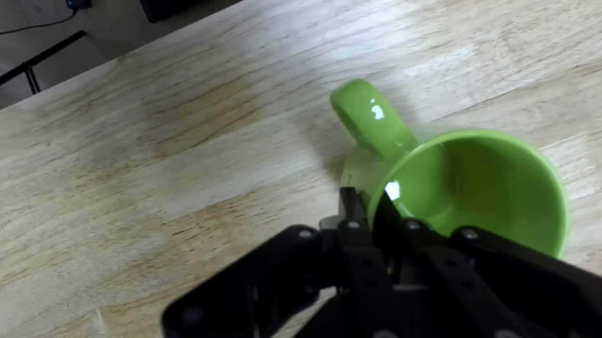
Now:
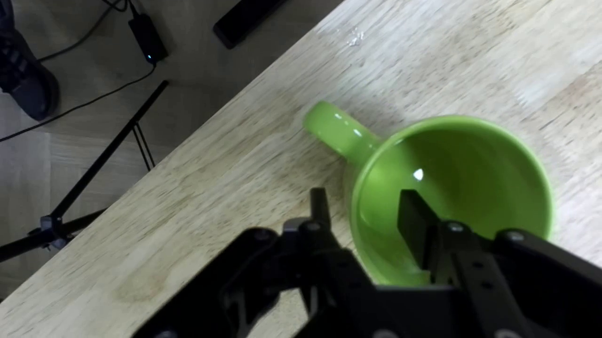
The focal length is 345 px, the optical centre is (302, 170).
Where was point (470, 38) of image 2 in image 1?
[133, 153]
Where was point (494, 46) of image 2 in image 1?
[150, 165]
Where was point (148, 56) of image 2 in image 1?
[69, 2]
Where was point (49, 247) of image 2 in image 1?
out of view
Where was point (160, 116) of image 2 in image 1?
[69, 64]
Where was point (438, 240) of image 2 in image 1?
on the gripper
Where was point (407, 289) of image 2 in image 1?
on the gripper
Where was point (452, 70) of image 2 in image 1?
[116, 172]
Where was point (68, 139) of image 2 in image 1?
out of view
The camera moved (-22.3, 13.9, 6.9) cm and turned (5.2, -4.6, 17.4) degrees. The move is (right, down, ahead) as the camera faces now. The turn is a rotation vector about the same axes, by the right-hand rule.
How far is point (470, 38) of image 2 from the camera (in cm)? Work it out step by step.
Match in image 1: (133, 153)
Lens distortion: small
Corrected for the turn = (133, 153) rotated by (-5.2, 4.6, -17.4) degrees = (172, 230)
Shift in x = 172 - 470 = -298 px
Pixels from centre = 172 - 302 = -130 px
Depth = (focal length * move right - pixels from centre * move ahead) / shift = (345 * (-22.3) - (-130) * 6.9) / (-298) = (-7693.5 - (-897)) / (-298) = -6796.5 / (-298) = 22.8 cm
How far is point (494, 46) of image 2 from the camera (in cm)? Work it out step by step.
Match in image 1: (150, 165)
Lens distortion: small
Corrected for the turn = (150, 165) rotated by (-5.2, 4.6, -17.4) degrees = (190, 236)
Shift in x = 190 - 494 = -304 px
Pixels from centre = 190 - 302 = -112 px
Depth = (focal length * move right - pixels from centre * move ahead) / shift = (345 * (-22.3) - (-112) * 6.9) / (-304) = (-7693.5 - (-772.8)) / (-304) = -6920.7 / (-304) = 22.8 cm
